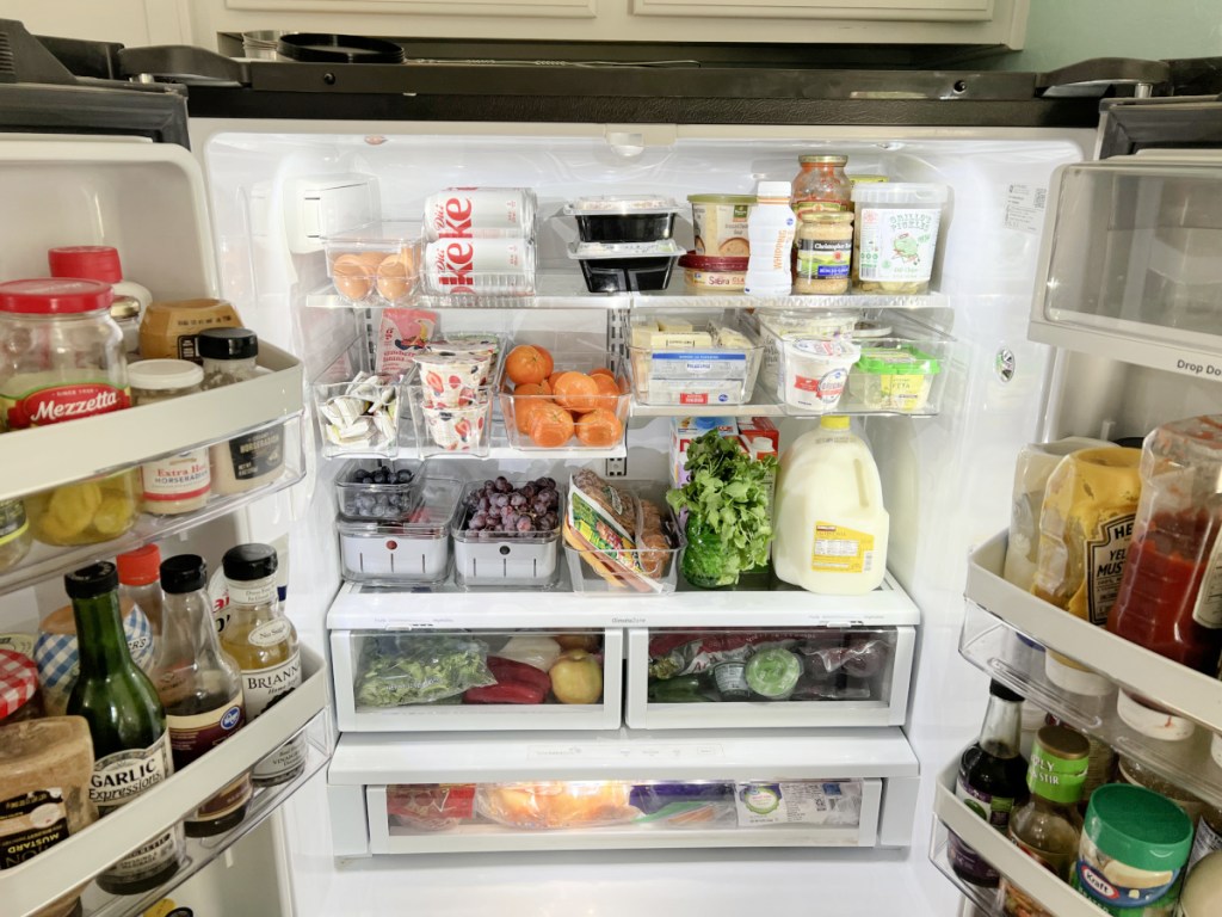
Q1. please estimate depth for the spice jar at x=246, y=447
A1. 45.4 in

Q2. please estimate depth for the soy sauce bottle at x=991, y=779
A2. 50.7 in

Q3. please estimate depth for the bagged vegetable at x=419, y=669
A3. 69.3 in

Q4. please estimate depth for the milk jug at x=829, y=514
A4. 68.2 in

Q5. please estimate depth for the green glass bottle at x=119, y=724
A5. 43.2 in

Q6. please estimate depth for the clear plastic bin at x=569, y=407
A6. 65.9 in

